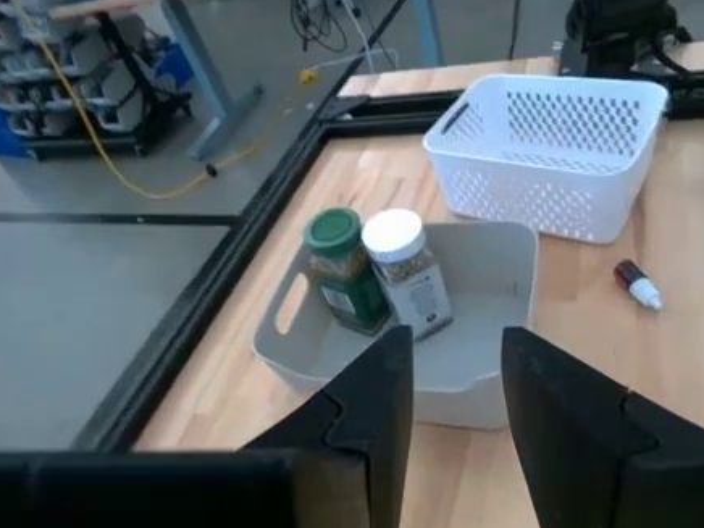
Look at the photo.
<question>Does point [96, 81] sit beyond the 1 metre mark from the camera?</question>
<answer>yes</answer>
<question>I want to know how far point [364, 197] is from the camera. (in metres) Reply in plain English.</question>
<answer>Close to 0.61 metres.</answer>
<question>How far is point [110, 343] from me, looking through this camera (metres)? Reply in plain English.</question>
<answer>1.94 metres or so.</answer>
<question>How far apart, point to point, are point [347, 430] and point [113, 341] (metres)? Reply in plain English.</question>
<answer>About 2.06 metres apart.</answer>
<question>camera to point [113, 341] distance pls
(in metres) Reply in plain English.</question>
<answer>It's 1.94 metres away.</answer>
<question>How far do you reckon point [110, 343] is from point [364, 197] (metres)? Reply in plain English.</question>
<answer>Roughly 1.63 metres in a straight line.</answer>
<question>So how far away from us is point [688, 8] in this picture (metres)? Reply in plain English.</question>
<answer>That's 2.42 metres.</answer>
